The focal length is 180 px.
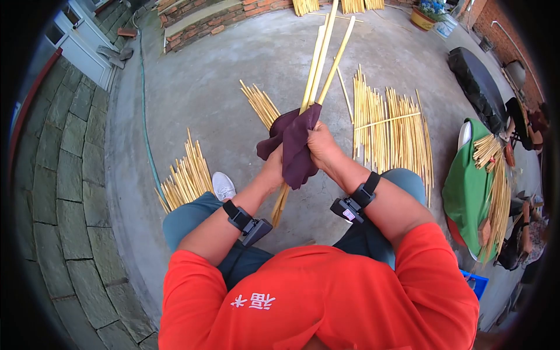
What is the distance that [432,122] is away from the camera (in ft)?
2.68

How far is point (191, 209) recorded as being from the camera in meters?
0.38

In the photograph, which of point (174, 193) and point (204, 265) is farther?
point (174, 193)

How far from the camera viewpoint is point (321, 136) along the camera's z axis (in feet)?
1.04

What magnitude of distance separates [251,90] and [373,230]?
0.90 metres

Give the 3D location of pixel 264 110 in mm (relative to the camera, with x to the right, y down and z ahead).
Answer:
(-83, -319, 871)

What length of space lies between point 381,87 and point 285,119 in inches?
35.22

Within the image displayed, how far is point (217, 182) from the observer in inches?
29.96

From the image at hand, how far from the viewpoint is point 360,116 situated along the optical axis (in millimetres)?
846

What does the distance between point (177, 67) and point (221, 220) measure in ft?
4.47

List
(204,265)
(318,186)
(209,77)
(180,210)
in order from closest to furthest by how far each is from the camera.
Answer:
(204,265) < (180,210) < (318,186) < (209,77)

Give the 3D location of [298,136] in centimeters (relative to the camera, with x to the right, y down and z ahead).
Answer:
(3.3, -7.0, 33.3)

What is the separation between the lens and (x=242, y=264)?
0.36 m

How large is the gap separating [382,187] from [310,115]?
0.18 metres

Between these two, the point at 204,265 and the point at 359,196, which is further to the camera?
the point at 359,196

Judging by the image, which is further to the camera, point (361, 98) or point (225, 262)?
point (361, 98)

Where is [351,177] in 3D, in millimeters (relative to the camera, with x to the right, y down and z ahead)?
(125, 9, 302)

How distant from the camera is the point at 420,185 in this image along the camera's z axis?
30.5cm

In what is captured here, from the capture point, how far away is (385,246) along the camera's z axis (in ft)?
1.03

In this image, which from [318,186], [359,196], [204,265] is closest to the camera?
[204,265]

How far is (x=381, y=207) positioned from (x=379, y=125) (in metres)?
0.72

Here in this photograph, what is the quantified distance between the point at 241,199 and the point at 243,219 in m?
0.04

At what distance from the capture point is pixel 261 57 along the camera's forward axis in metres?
0.98
